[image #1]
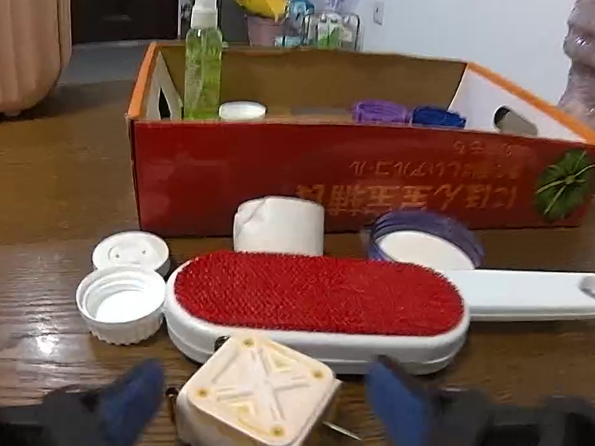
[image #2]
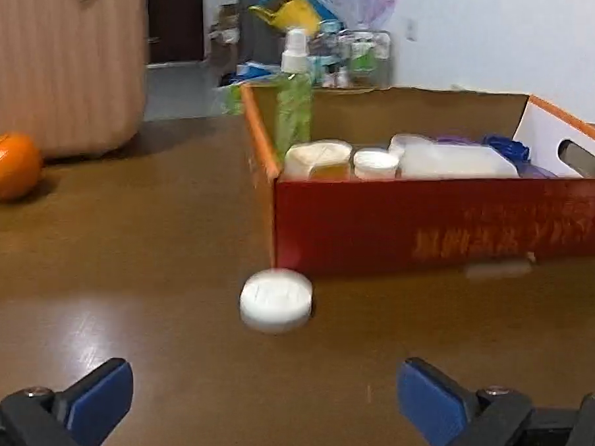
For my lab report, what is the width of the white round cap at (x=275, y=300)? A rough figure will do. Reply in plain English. Somewhere near 4 centimeters.
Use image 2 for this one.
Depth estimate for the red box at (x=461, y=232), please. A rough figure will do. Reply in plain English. 30 centimeters or so.
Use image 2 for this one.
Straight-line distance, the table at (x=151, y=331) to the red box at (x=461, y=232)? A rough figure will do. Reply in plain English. About 20 centimeters, straight-line.
